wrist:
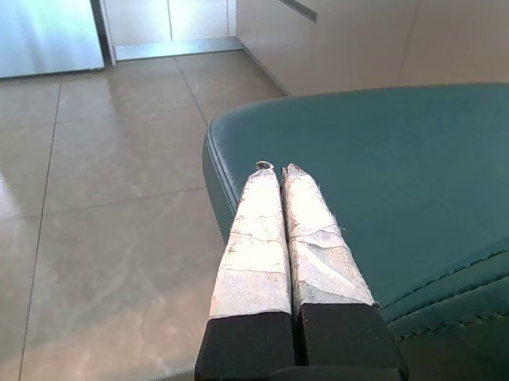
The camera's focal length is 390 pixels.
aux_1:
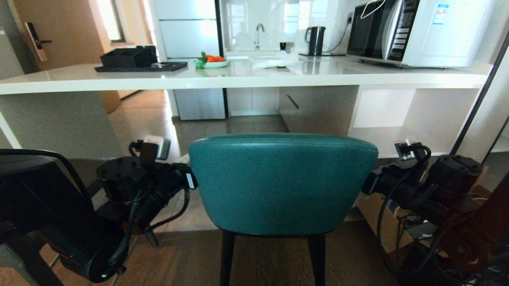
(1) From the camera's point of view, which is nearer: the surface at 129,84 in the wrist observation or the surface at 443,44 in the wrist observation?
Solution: The surface at 443,44 in the wrist observation sits closer.
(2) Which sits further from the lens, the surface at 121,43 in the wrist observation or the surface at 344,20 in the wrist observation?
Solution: My answer is the surface at 121,43 in the wrist observation.
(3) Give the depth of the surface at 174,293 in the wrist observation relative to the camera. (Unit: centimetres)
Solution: Looks like 96.4cm.
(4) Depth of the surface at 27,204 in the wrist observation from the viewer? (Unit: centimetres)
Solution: 120.0cm, roughly.
